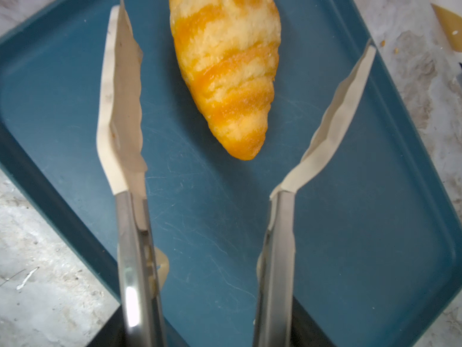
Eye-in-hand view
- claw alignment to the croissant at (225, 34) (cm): 1.0 to the right, 10.3 up
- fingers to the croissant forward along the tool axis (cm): 6.2
